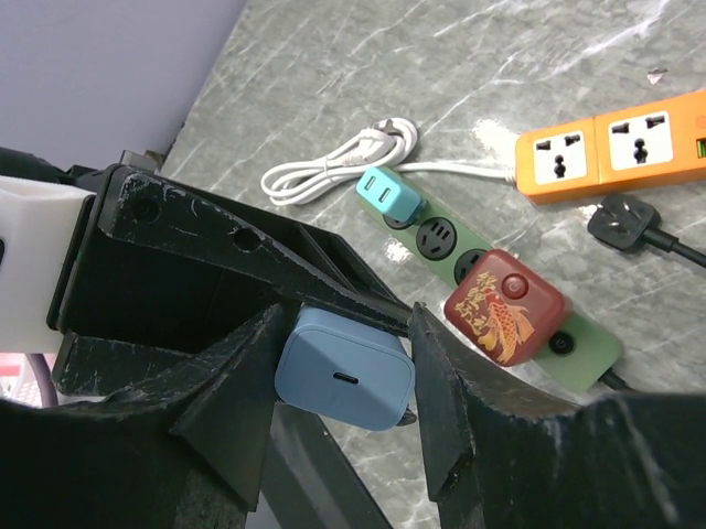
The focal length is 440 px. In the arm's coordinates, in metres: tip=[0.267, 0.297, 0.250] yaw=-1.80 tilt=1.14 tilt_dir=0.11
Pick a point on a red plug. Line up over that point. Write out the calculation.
Red plug: pixel (503, 308)
Spot straight below the gripper: (345, 315)
Error right in the picture ≈ 0.006 m
Error up in the picture ≈ 0.008 m
Picture right, in the arm's axes = (cos(yaw), sin(yaw)) = (cos(-1.80), sin(-1.80)) = (-0.227, -0.974)
Picture up, in the arm's axes = (-sin(yaw), cos(yaw)) = (0.974, -0.227)
Move = error right × picture right + error up × picture up = 0.006 × (-0.227, -0.974) + 0.008 × (0.974, -0.227) = (0.006, -0.008) m
Goal = tip + move = (0.267, 0.297) + (0.006, -0.008) = (0.273, 0.289) m
Length of the move = √(0.006² + (-0.008)²) = 0.010 m
Lined up before moving (within 0.02 m)? 0.010 < 0.02, so yes
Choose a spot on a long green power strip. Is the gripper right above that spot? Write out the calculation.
Long green power strip: pixel (577, 369)
Spot straight below the gripper: (345, 315)
Error right in the picture ≈ 0.033 m
Error up in the picture ≈ -0.032 m
Picture right, in the arm's axes = (cos(yaw), sin(yaw)) = (cos(-1.80), sin(-1.80)) = (-0.227, -0.974)
Picture up, in the arm's axes = (-sin(yaw), cos(yaw)) = (0.974, -0.227)
Move = error right × picture right + error up × picture up = 0.033 × (-0.227, -0.974) + (-0.032) × (0.974, -0.227) = (-0.039, -0.025) m
Goal = tip + move = (0.267, 0.297) + (-0.039, -0.025) = (0.228, 0.272) m
Length of the move = √((-0.039)² + (-0.025)²) = 0.046 m
Lined up (within 0.02 m)? 0.046 ≥ 0.02, so no
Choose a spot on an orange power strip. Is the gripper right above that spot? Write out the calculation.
Orange power strip: pixel (645, 146)
Spot straight below the gripper: (345, 315)
Error right in the picture ≈ 0.084 m
Error up in the picture ≈ 0.114 m
Picture right, in the arm's axes = (cos(yaw), sin(yaw)) = (cos(-1.80), sin(-1.80)) = (-0.227, -0.974)
Picture up, in the arm's axes = (-sin(yaw), cos(yaw)) = (0.974, -0.227)
Move = error right × picture right + error up × picture up = 0.084 × (-0.227, -0.974) + 0.114 × (0.974, -0.227) = (0.092, -0.108) m
Goal = tip + move = (0.267, 0.297) + (0.092, -0.108) = (0.359, 0.189) m
Length of the move = √(0.092² + (-0.108)²) = 0.142 m
Lined up (within 0.02 m)? 0.142 ≥ 0.02, so no
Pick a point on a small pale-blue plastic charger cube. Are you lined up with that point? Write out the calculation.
Small pale-blue plastic charger cube: pixel (381, 186)
Spot straight below the gripper: (345, 315)
Error right in the picture ≈ -0.090 m, after correcting for the viewing angle (in raw pixels, the point is right of the landing spot)
Error up in the picture ≈ 0.106 m
Picture right, in the arm's axes = (cos(yaw), sin(yaw)) = (cos(-1.80), sin(-1.80)) = (-0.227, -0.974)
Picture up, in the arm's axes = (-sin(yaw), cos(yaw)) = (0.974, -0.227)
Move = error right × picture right + error up × picture up = -0.090 × (-0.227, -0.974) + 0.106 × (0.974, -0.227) = (0.124, 0.064) m
Goal = tip + move = (0.267, 0.297) + (0.124, 0.064) = (0.391, 0.361) m
Length of the move = √(0.124² + 0.064²) = 0.140 m
Lined up (within 0.02 m)? 0.140 ≥ 0.02, so no
